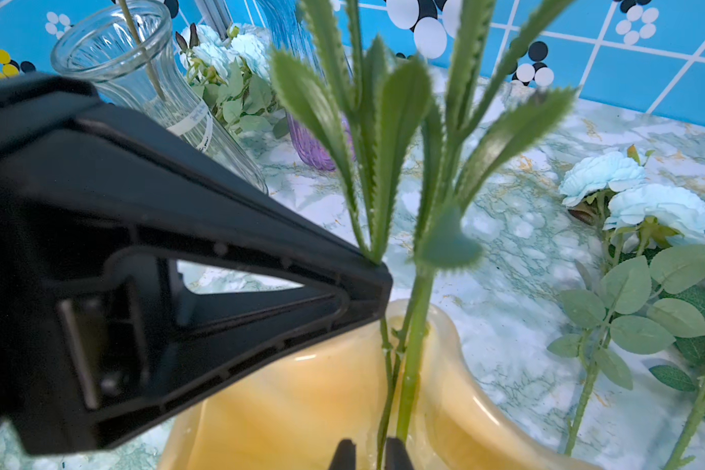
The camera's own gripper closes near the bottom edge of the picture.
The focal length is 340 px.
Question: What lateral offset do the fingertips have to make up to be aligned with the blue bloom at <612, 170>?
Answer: right by 0.251m

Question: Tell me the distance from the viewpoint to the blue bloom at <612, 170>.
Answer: 0.346m

